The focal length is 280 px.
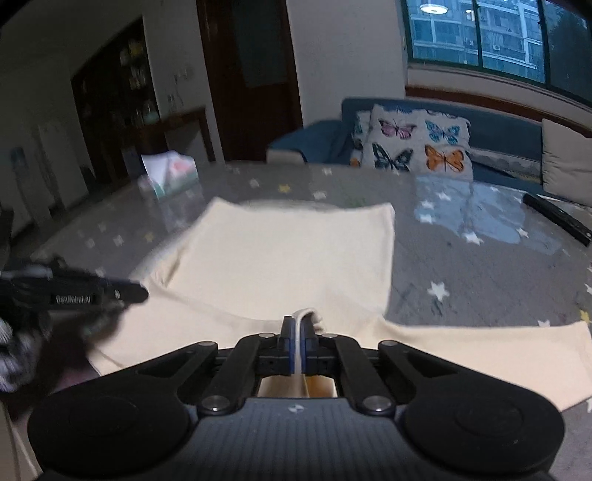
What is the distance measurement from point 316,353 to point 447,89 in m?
2.301

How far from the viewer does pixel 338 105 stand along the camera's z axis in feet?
5.736

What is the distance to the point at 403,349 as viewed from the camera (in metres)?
0.081

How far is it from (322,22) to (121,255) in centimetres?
197.5

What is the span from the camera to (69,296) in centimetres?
15.4

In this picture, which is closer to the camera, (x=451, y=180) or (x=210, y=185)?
(x=451, y=180)

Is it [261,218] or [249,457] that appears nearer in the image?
[249,457]

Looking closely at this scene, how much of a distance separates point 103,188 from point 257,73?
298.6 cm

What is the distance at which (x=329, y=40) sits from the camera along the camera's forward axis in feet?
4.806

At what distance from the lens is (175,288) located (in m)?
0.289

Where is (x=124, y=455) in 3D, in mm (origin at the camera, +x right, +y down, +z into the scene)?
(-33, 38, 34)

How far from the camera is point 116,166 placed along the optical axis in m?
3.201

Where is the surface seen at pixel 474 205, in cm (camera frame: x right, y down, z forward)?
(28.2, -8.0, 36.2)

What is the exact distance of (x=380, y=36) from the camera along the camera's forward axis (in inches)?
52.16

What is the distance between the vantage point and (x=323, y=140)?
138.7 centimetres

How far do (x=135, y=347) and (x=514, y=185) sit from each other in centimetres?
172.5

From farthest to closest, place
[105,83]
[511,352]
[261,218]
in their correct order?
[105,83]
[261,218]
[511,352]

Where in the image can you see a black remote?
(559, 218)
